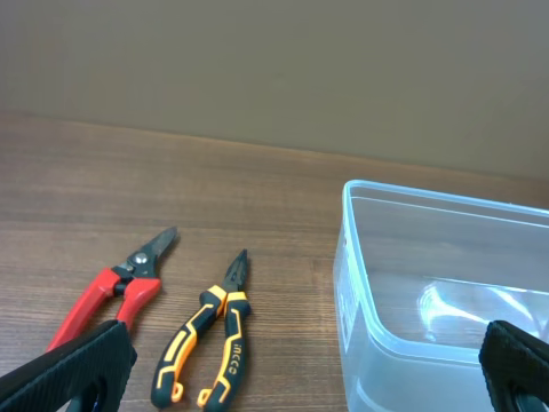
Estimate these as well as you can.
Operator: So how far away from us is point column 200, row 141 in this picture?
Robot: 23.6 in.
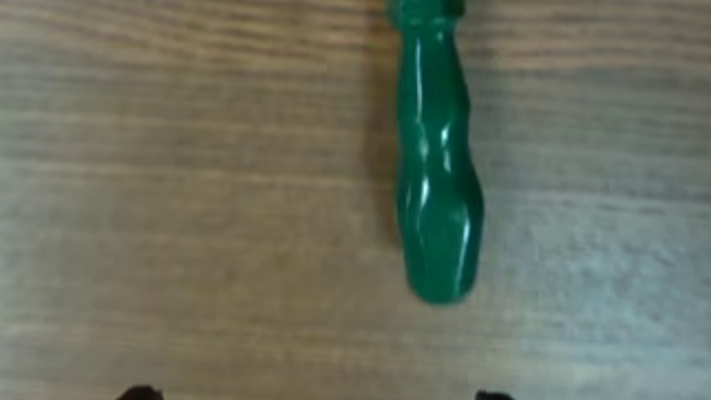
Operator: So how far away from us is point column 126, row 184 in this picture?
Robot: 6.5 in.
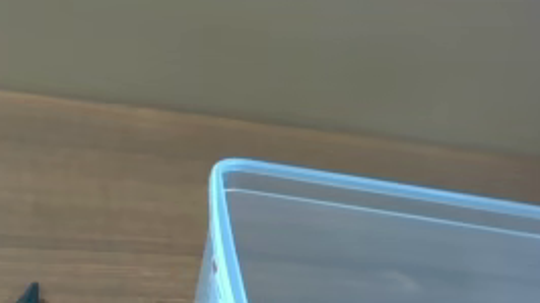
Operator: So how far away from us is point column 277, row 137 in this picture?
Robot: 25.4 in.
